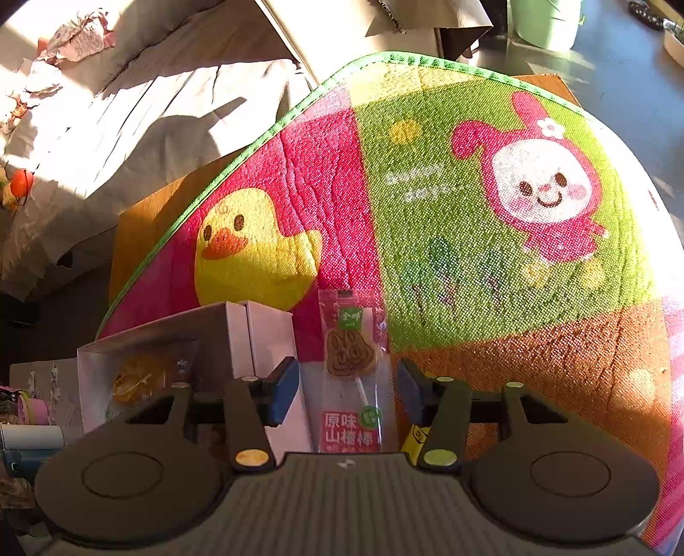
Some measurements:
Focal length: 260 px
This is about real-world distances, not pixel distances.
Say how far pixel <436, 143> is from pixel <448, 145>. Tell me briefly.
It's about 8 mm.
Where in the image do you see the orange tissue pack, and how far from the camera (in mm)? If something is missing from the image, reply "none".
none
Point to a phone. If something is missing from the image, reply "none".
none
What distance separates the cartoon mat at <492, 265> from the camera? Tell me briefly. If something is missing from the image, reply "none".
The cartoon mat at <492, 265> sits about 131 mm away.
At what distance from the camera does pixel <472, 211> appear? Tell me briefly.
137 mm, roughly.
